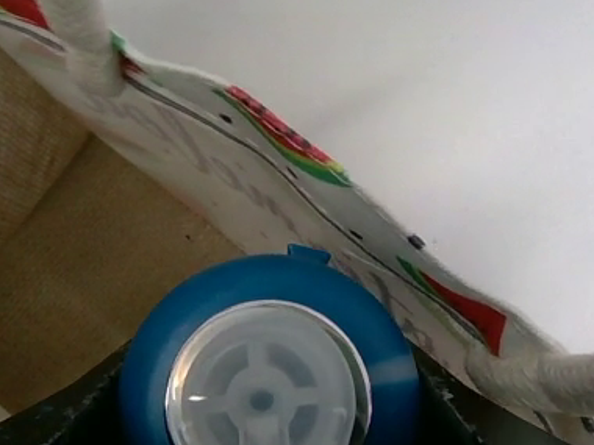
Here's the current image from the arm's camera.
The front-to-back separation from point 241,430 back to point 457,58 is 20.0 cm.
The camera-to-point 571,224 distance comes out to 28.3 cm.
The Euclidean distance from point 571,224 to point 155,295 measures 19.0 cm.
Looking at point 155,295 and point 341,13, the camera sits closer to point 155,295.
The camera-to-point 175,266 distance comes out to 26.0 cm.
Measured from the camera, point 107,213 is 26.1 cm away.
